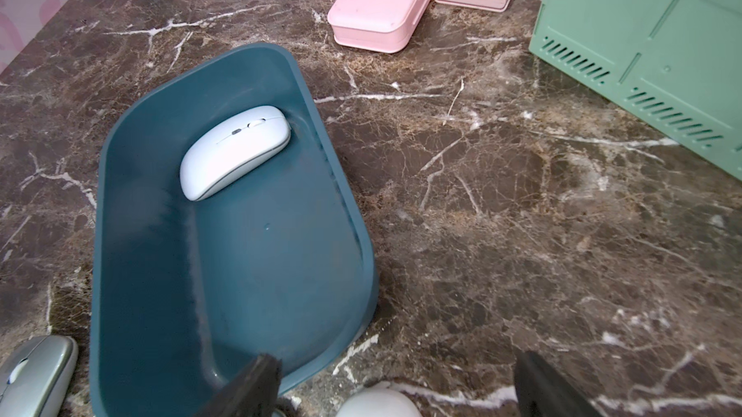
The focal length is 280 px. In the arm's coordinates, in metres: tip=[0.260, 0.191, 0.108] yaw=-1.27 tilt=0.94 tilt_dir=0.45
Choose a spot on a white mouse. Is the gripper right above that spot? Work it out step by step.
White mouse: pixel (245, 140)
Where the gripper would land: (421, 365)
Error right in the image ≈ -0.148 m
Error up in the image ≈ 0.165 m
Image right, in the arm's axes = (cos(yaw), sin(yaw)) = (cos(-1.27), sin(-1.27)) = (0.296, -0.955)
Image up, in the arm's axes = (-sin(yaw), cos(yaw)) = (0.955, 0.296)
Move = error right · image right + error up · image up = -0.148 · (0.296, -0.955) + 0.165 · (0.955, 0.296) = (0.114, 0.190) m
Target = tip + move = (0.260, 0.191) + (0.114, 0.190) = (0.374, 0.381) m
Distance to move = √(0.114² + 0.190²) = 0.222 m
Lined up (within 0.02 m)? 0.222 ≥ 0.02, so no
